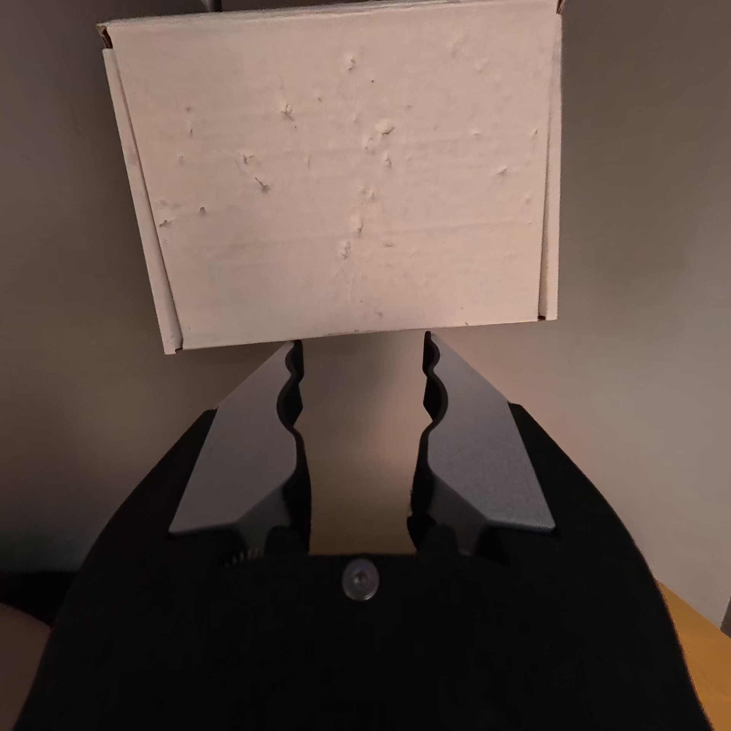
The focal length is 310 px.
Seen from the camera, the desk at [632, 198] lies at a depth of 16.9 cm.
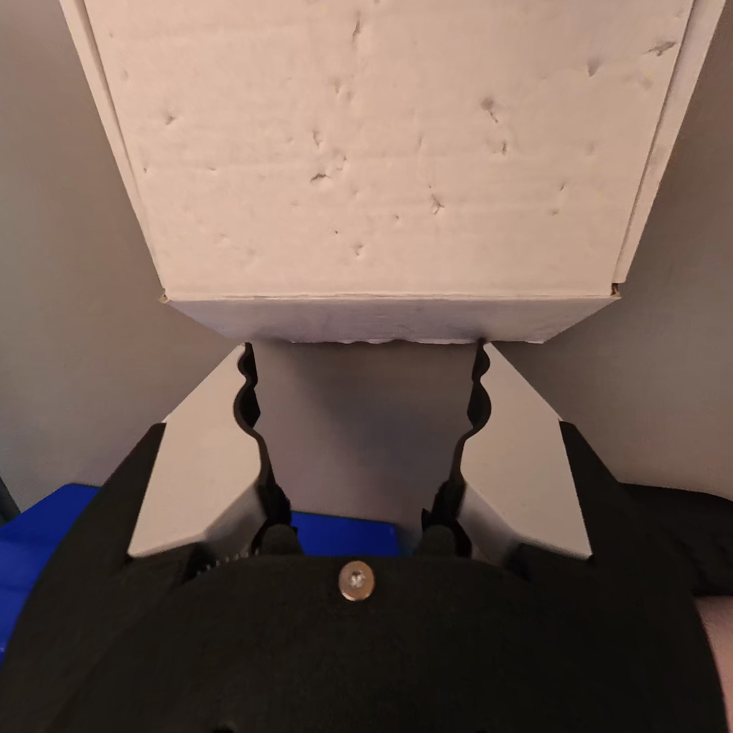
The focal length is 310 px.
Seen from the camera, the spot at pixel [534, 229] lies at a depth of 8.5 cm.
